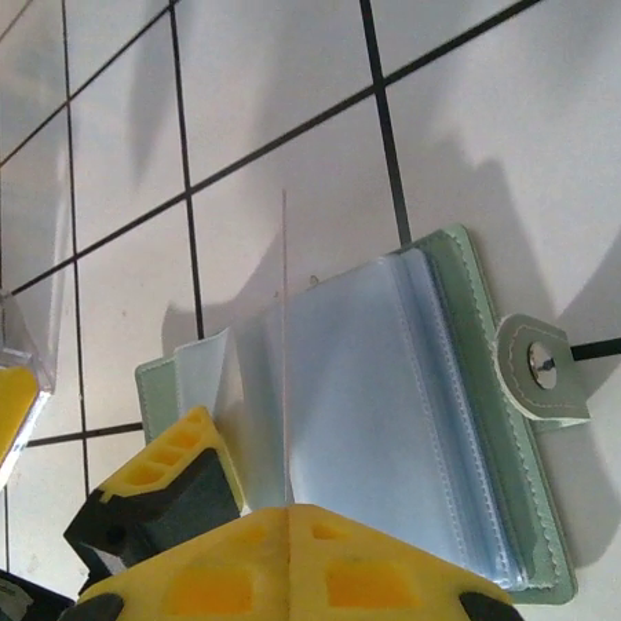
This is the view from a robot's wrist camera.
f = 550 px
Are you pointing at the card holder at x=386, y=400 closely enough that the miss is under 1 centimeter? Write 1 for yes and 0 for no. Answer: 0
